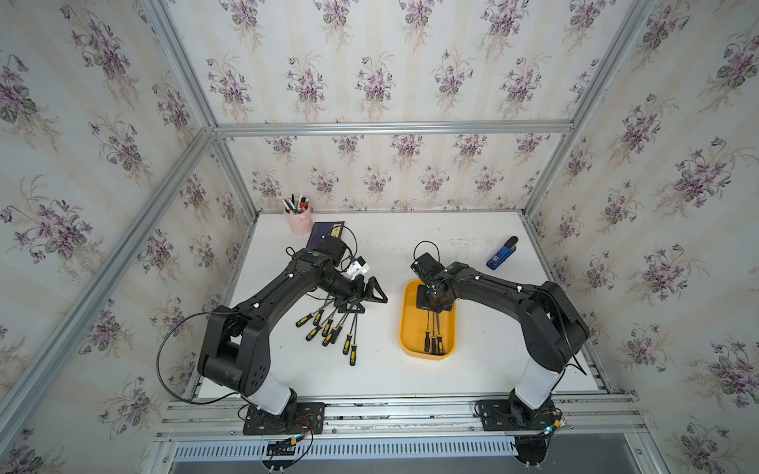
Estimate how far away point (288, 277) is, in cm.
55.8
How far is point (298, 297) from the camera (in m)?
0.572
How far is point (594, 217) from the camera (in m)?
0.907
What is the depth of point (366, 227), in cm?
118.9
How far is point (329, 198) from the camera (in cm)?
122.3
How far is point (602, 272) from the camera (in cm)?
89.2
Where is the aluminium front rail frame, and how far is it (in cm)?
(601, 416), 76.6 cm
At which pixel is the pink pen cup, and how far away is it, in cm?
(298, 211), 105.2 cm
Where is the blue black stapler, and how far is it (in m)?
(509, 247), 1.057 m
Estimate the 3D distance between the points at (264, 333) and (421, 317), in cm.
57.3
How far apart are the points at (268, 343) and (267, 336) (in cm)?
1.7
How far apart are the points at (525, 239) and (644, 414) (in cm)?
62.2
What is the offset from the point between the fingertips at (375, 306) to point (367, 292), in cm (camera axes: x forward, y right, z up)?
-9.0, -1.9, 5.5
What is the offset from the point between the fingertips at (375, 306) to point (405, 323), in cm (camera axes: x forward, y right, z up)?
11.6, 9.1, -8.0
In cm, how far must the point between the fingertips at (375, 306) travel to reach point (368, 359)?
17.3
